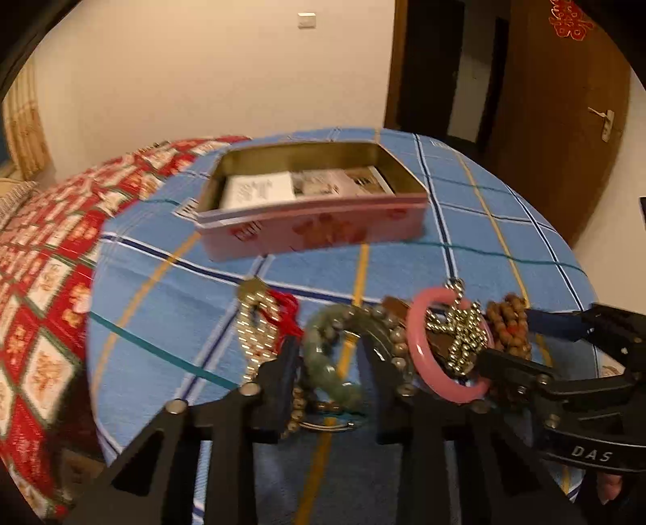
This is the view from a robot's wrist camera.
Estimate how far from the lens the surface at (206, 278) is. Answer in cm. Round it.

about 18 cm

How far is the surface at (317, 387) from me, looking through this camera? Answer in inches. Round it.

about 5 in

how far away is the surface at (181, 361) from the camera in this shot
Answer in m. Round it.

about 0.13 m

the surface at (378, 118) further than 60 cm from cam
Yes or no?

yes

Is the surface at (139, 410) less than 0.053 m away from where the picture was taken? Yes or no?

no

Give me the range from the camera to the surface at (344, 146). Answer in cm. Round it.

about 28 cm

